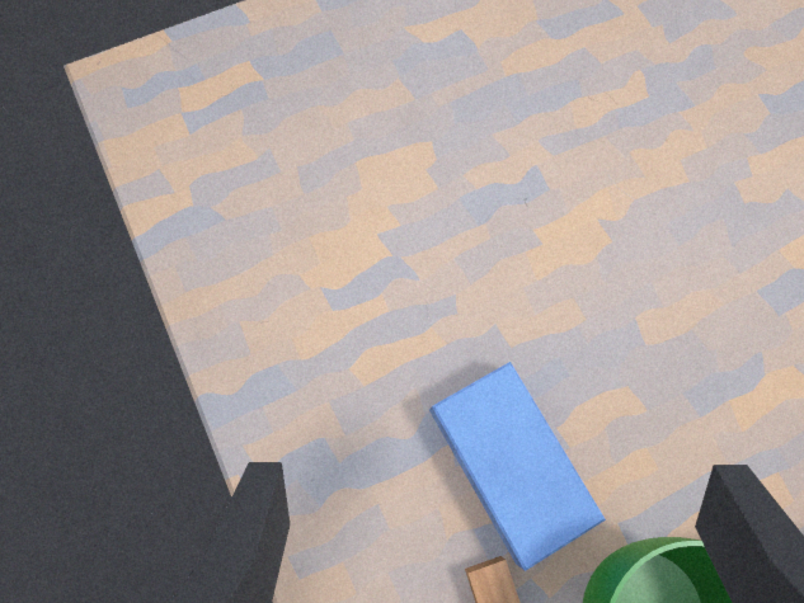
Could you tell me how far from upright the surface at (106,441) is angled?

Approx. 90°

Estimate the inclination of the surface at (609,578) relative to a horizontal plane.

Approx. 87°

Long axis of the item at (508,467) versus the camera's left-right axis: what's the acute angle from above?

Approx. 61°

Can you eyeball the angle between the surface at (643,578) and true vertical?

Approx. 90°

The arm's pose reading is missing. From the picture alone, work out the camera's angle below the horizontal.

Approx. 75°

